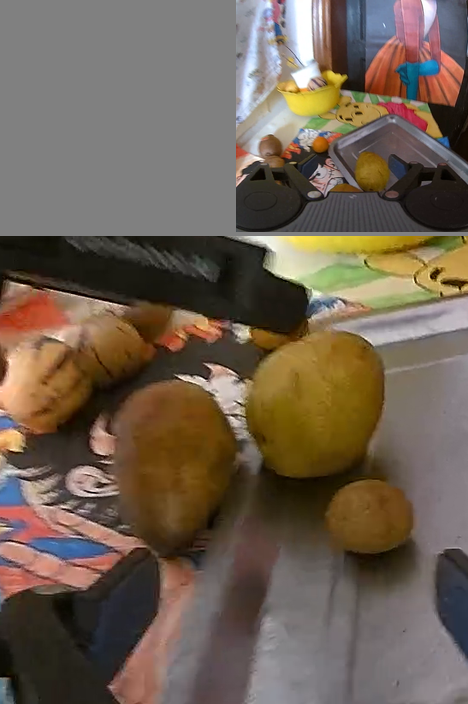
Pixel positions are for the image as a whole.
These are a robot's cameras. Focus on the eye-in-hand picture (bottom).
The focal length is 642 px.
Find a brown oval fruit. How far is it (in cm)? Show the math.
Position in the image: (175, 464)
Endpoints: (115, 479), (237, 454)
Apparent span = sqrt((237 - 115)^2 + (479 - 454)^2) = 125 px
Actual span: about 4.9 cm
Depth = focal length * actual span / apparent span = 642 * 4.9 / 125 = 25.2 cm
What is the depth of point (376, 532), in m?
0.210
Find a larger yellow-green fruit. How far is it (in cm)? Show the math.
Position in the image: (316, 403)
Endpoints: (315, 330), (315, 478)
Apparent span = 478 - 330 = 148 px
Actual span: about 6.2 cm
Depth = focal length * actual span / apparent span = 642 * 6.2 / 148 = 26.9 cm
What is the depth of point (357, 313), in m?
0.378
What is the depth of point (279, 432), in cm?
25.6
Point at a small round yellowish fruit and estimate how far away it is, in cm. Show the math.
Position in the image: (370, 515)
Endpoints: (327, 530), (410, 503)
Apparent span = sqrt((410 - 327)^2 + (530 - 503)^2) = 87 px
Actual span: about 3.0 cm
Depth = focal length * actual span / apparent span = 642 * 3.0 / 87 = 22.1 cm
